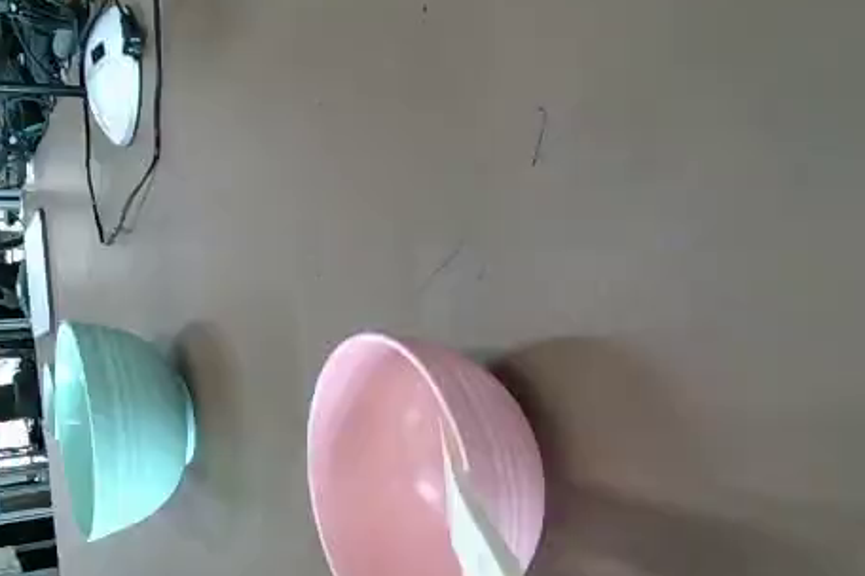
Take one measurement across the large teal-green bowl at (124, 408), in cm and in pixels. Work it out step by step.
Actual span ≈ 16.6 cm
Edges: (124, 332), (124, 527)
Span in the image = 527 - 332 = 195 px
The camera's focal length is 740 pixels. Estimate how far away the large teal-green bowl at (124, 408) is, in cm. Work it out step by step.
Distance = focal length * actual span / span in the image = 740 * 16.6 / 195 = 63.0 cm
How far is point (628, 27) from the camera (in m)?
0.231
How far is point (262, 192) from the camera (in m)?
0.492
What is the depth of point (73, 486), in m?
0.726
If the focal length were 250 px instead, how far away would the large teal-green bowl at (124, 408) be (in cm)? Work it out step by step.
Distance = focal length * actual span / span in the image = 250 * 16.6 / 195 = 21.3 cm
